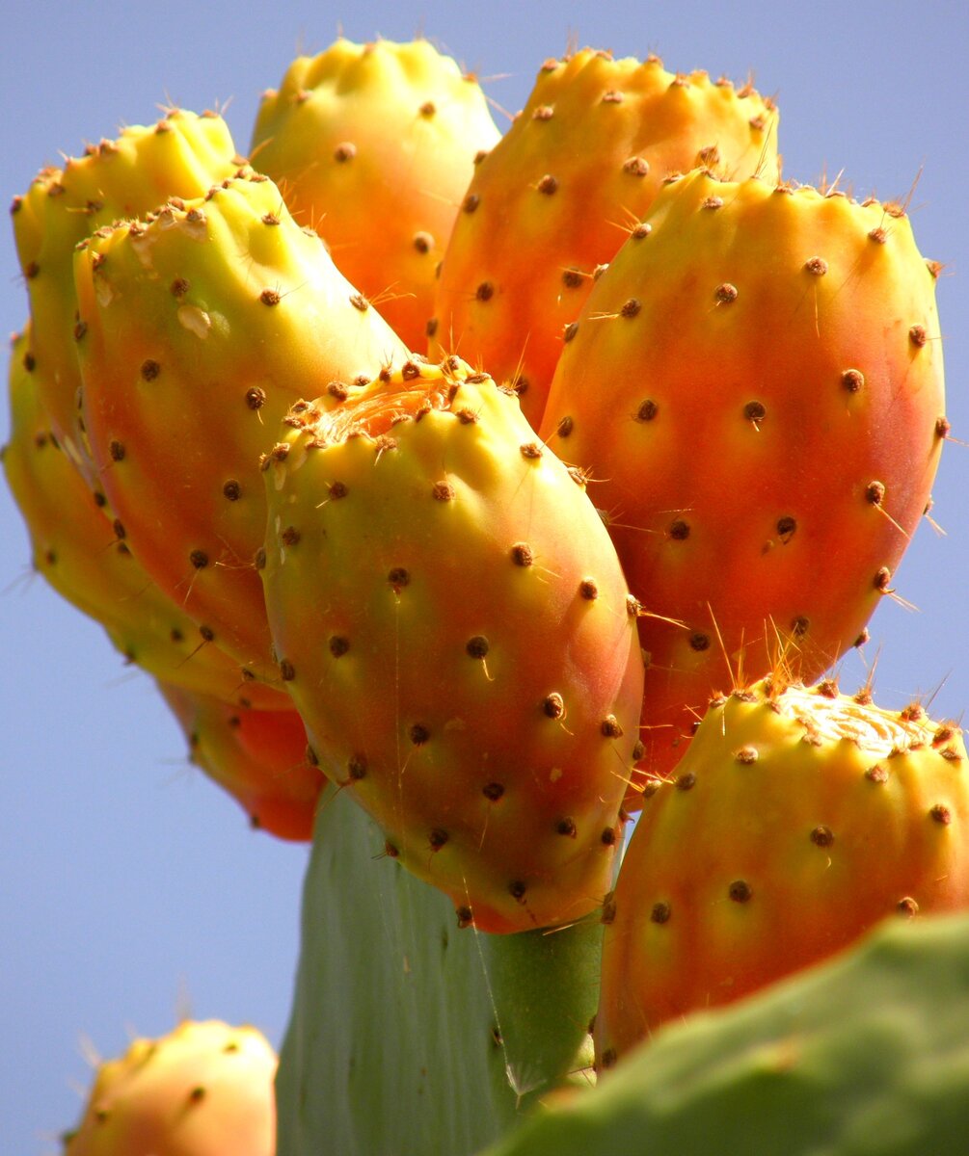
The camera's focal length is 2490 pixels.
Tell me how far into the scene the ripe cactus fruit at pixel (754, 430) sits, measured from the camera. Measure in cm. Tell me briefly.
Answer: The depth is 31.0cm.
What's the biggest dimension of the ripe cactus fruit at pixel (754, 430), in cm? Tell me briefly.
Answer: Probably 7.6cm.
To grasp the ripe cactus fruit at pixel (754, 430), what opening width is needed, in cm? Tell me briefly.
Answer: 5.0cm wide.
